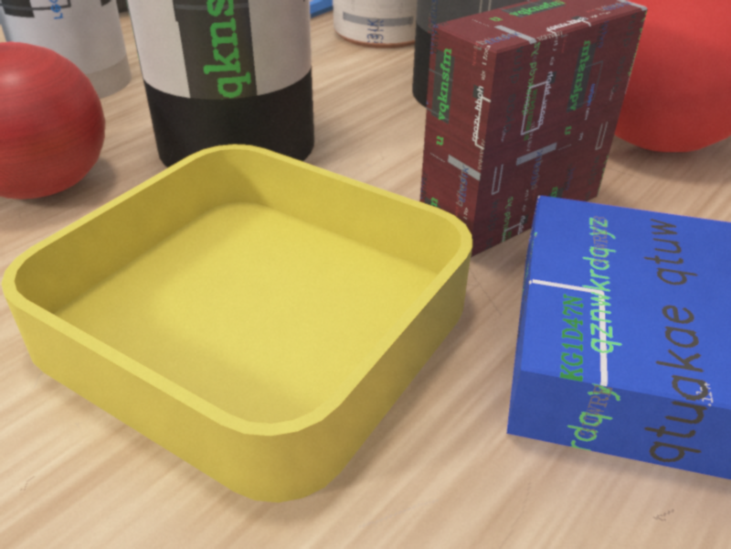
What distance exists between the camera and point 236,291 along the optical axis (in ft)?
0.780

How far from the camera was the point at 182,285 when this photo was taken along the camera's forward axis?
0.240 meters

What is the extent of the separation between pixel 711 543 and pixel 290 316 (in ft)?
0.453

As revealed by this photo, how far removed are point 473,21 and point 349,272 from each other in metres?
0.097

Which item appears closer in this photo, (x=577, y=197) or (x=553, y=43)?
(x=553, y=43)

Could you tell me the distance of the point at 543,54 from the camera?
0.222m

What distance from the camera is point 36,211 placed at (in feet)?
0.922

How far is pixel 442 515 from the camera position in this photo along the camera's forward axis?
17.4cm

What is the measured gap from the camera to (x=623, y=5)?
9.60 inches

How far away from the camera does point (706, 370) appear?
17.6 cm

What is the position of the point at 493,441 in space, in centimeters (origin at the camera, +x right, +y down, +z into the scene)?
(3.7, 4.8, 19.2)

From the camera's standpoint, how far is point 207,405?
165 mm

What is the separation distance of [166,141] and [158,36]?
1.93 inches

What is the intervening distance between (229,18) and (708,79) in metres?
0.196

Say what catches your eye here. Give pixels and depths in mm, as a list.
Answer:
- tray (245,312): 229 mm

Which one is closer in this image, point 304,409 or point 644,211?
point 304,409

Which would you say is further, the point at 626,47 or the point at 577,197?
the point at 577,197

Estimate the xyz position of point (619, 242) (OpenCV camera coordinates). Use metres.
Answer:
(0.084, -0.011, 0.221)
